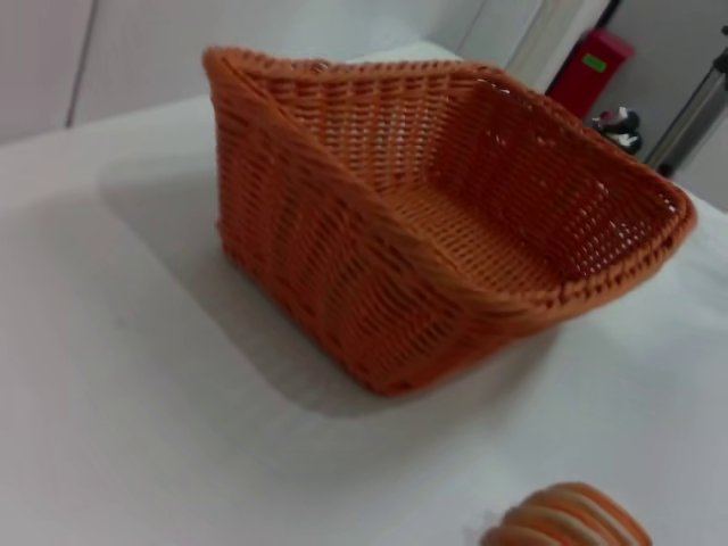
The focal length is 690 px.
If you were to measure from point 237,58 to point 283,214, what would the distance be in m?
0.08

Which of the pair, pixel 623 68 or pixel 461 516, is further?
pixel 623 68

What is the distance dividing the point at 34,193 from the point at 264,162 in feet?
0.40

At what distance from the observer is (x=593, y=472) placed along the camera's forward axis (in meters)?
0.35

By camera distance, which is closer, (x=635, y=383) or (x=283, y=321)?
(x=283, y=321)

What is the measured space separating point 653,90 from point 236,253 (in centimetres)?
251.2

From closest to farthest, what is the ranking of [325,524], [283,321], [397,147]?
[325,524], [283,321], [397,147]

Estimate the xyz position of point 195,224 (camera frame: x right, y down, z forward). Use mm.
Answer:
(-87, -28, 374)

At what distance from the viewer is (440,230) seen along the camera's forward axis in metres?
0.47

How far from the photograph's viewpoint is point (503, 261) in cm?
47.6

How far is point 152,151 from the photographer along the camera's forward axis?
0.41 metres

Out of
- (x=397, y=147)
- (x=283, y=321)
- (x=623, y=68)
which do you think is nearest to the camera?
(x=283, y=321)

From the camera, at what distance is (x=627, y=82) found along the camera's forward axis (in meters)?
2.53

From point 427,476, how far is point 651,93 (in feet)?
8.36

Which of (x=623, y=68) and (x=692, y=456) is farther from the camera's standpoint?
(x=623, y=68)

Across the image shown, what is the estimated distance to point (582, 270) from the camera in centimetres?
47.8

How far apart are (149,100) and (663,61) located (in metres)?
2.43

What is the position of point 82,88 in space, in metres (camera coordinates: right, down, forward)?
(-0.151, -0.104, 0.387)

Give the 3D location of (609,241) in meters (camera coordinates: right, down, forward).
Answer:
(0.169, -0.023, 0.468)

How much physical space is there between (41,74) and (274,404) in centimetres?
21.0

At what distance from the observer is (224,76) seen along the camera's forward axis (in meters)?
0.29

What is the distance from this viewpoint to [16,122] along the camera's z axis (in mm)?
359

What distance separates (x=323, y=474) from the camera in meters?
0.28
